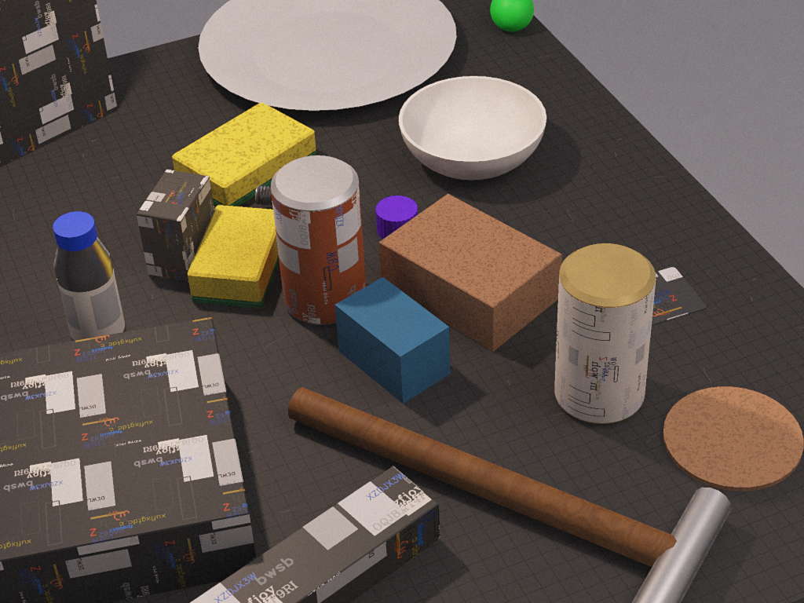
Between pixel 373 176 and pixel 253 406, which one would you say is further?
pixel 373 176

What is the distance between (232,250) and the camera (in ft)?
4.034

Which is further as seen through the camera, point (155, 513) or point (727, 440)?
point (727, 440)

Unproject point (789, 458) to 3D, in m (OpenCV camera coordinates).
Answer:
(0.272, 0.110, 1.079)

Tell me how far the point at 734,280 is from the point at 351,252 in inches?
12.23

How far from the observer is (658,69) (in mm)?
3124

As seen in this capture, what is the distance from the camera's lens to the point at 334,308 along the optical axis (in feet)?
3.906

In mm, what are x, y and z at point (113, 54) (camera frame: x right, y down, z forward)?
(-609, -521, 3243)

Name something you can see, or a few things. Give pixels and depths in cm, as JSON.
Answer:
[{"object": "can", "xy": [603, 332], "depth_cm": 105.0}, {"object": "coaster", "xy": [732, 439], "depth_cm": 109.4}]

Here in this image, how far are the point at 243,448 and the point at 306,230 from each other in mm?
167

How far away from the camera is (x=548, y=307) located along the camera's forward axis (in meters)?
1.211

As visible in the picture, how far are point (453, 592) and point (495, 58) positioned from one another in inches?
25.11

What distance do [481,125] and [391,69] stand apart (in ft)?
0.428

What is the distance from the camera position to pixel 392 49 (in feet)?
4.891

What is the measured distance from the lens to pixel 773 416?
1.109 meters

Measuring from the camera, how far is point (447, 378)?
115.6 cm

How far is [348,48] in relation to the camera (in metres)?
1.496

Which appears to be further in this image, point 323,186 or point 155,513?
point 323,186
